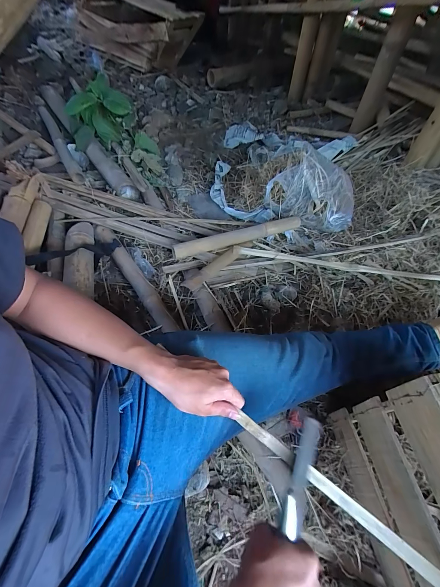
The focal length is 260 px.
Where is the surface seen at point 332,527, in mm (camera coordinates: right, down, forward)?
(217, 453, 505)

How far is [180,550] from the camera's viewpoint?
326mm

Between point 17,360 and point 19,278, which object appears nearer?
point 17,360

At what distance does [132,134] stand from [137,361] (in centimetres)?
110.9

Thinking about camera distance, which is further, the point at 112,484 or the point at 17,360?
the point at 112,484

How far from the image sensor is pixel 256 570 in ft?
0.939

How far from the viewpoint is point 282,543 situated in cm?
31.3

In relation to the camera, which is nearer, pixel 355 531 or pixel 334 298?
pixel 355 531

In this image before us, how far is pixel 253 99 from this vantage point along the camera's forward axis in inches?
66.87

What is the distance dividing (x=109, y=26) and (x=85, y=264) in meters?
2.010

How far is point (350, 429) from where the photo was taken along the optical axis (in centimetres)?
54.2

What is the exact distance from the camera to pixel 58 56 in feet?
5.324

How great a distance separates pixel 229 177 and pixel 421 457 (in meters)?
1.127

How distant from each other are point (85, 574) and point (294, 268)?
807mm

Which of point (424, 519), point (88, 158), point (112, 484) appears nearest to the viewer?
point (112, 484)

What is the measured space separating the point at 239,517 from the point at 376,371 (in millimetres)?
440

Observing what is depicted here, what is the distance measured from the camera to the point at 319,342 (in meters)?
0.535

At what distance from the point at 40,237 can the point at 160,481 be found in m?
0.706

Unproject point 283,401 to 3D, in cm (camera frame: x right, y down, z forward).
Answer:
(11.8, 20.1, 48.7)

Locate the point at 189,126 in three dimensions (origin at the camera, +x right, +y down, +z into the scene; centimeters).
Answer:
(-17.4, -95.3, 148.9)

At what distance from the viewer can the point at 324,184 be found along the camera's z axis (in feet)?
2.789

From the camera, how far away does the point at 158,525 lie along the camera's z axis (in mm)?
318

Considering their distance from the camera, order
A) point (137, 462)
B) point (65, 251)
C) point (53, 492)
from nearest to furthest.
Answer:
point (53, 492)
point (137, 462)
point (65, 251)
